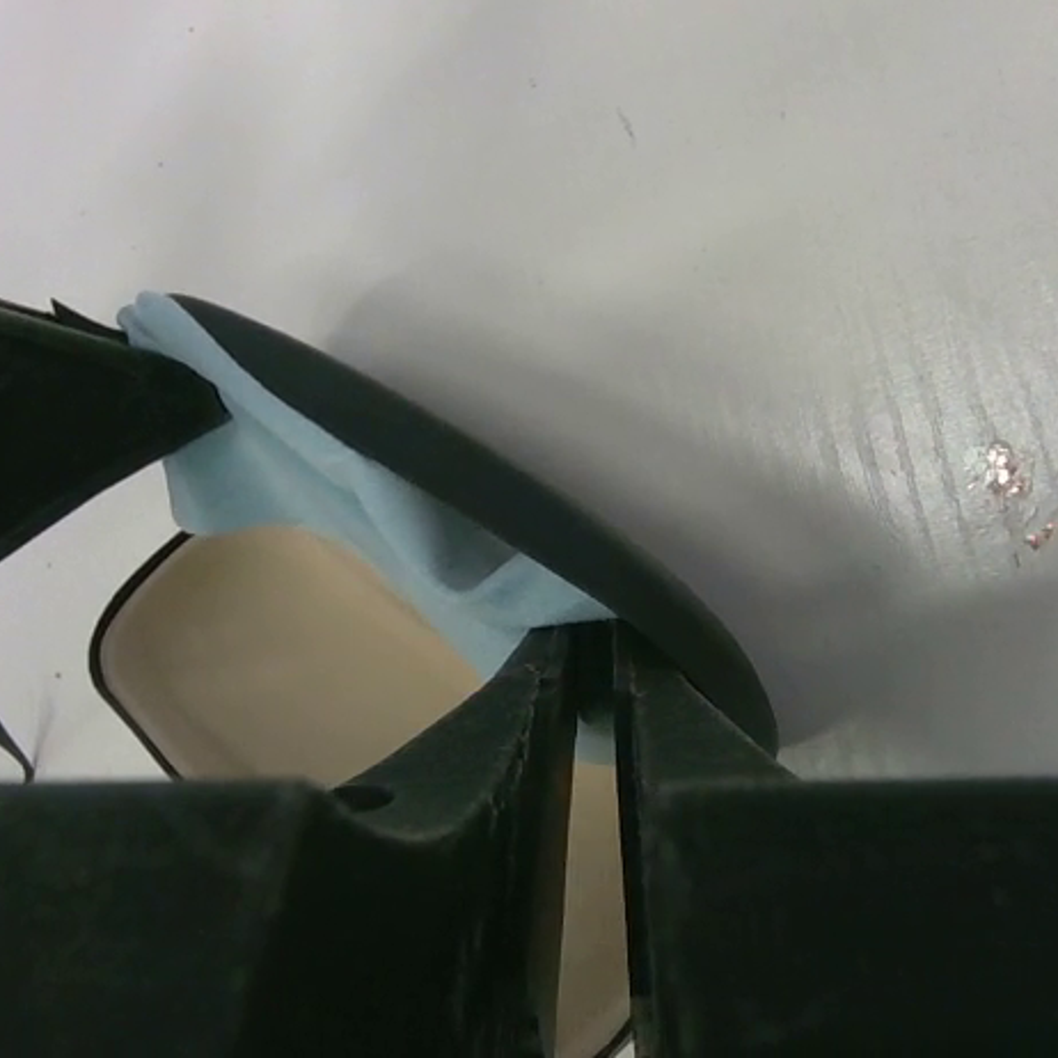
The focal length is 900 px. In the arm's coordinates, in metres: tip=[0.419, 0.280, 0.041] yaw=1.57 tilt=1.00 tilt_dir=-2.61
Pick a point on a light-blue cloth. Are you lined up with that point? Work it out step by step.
Light-blue cloth: pixel (269, 468)
Spot straight below the gripper: (675, 613)
Offset right in the picture ~ -0.066 m
Offset up in the picture ~ 0.028 m
Picture right, in the arm's axes = (cos(yaw), sin(yaw)) = (cos(1.57), sin(1.57)) = (0.001, 1.000)
Picture up, in the arm's axes = (-sin(yaw), cos(yaw)) = (-1.000, 0.001)
Move = offset right * picture right + offset up * picture up = -0.066 * (0.001, 1.000) + 0.028 * (-1.000, 0.001) = (-0.028, -0.066) m
Target = tip + move = (0.419, 0.280) + (-0.028, -0.066) = (0.391, 0.214) m
Distance to move = sqrt((-0.028)**2 + (-0.066)**2) = 0.072 m
Lined up (within 0.02 m)? 0.072 >= 0.02, so no
